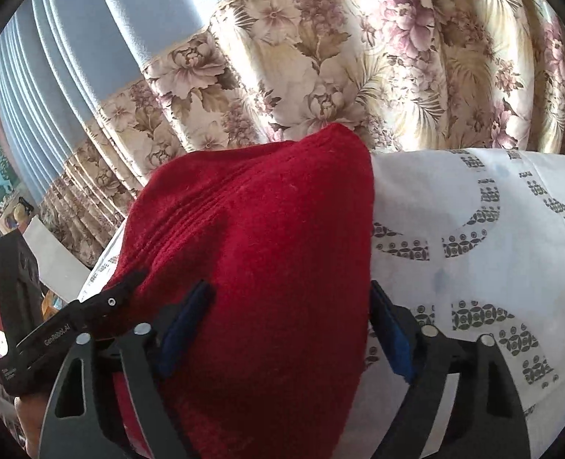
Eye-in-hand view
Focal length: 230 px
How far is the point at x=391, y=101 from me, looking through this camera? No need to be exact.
About 11 in.

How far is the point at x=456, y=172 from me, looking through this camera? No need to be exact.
About 7 in.

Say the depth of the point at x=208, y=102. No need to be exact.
About 17 in.

